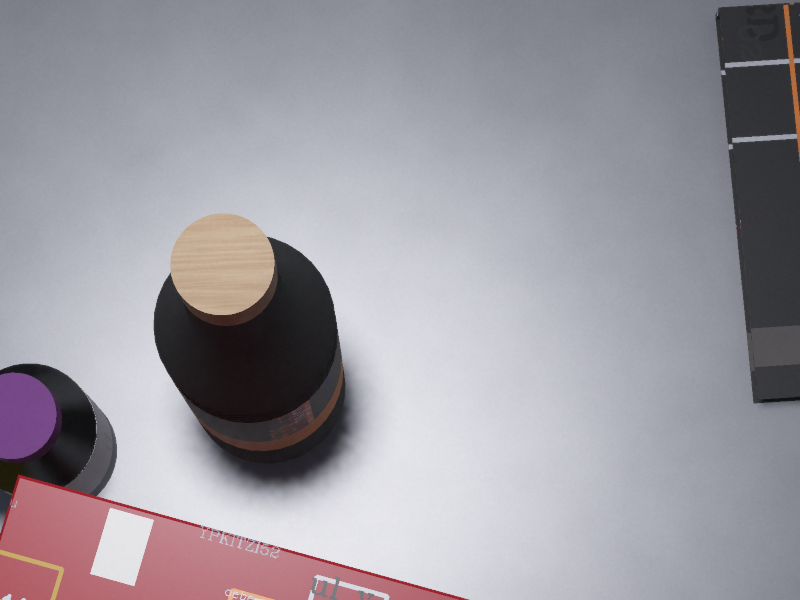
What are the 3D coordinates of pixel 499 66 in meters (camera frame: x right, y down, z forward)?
(0.040, -0.094, 0.885)

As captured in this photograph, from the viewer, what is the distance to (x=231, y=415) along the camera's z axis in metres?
0.726

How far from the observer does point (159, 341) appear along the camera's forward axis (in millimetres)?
718

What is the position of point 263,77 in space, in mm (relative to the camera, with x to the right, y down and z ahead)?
(-55, -89, 884)

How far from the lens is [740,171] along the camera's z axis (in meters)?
0.865

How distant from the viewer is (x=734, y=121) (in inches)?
34.20

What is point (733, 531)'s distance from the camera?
0.849 meters

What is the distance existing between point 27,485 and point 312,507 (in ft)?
0.957

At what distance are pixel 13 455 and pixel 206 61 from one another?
20.6cm

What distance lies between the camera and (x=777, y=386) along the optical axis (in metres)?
0.848

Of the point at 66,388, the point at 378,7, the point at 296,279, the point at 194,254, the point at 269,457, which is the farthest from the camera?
the point at 378,7

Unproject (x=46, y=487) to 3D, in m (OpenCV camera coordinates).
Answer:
(-0.091, 0.048, 0.567)

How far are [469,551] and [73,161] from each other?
0.723ft

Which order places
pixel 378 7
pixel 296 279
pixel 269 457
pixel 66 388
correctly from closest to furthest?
pixel 296 279 < pixel 66 388 < pixel 269 457 < pixel 378 7

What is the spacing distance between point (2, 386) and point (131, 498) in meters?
0.109

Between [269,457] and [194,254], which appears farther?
[269,457]

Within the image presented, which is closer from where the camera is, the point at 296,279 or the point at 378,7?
the point at 296,279

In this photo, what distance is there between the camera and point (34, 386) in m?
0.758

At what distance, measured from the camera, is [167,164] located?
87.7 cm

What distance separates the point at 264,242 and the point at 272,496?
0.776 feet

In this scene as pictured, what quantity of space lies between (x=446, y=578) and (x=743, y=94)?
22.4cm

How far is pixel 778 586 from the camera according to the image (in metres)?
0.845
